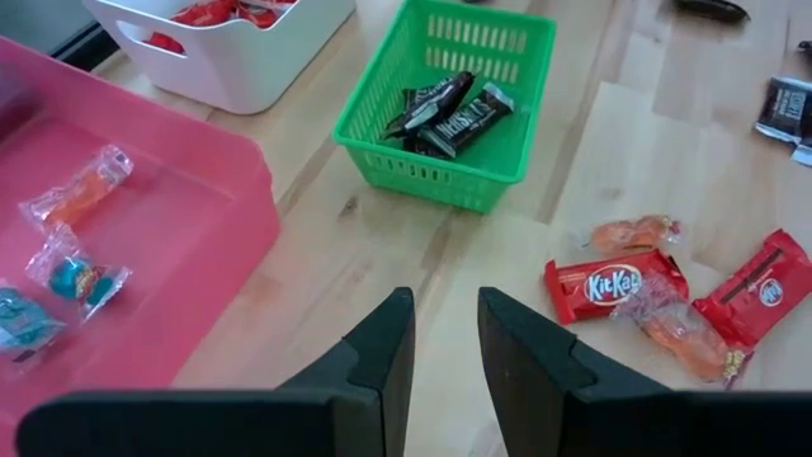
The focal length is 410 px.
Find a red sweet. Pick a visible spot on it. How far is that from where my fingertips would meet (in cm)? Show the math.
Where the fingertips would meet: at (447, 304), depth: about 11.0 cm
Red sweet: at (593, 286), depth: about 23.6 cm
Ahead = object depth - fingertip depth = 23.6 - 11.0 = 12.6 cm
Right of the fingertips: about 9.6 cm
Down from the fingertips: about 1.2 cm
Total distance = sqrt(ahead^2 + right^2 + down^2) = sqrt(12.6^2 + 9.6^2 + 1.2^2) = 15.9 cm
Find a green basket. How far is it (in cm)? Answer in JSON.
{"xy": [447, 38], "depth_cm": 32.0}
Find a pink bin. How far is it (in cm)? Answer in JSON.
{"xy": [184, 226], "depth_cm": 27.4}
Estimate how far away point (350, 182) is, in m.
0.292
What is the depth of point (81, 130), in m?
0.316
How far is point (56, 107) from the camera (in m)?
0.311
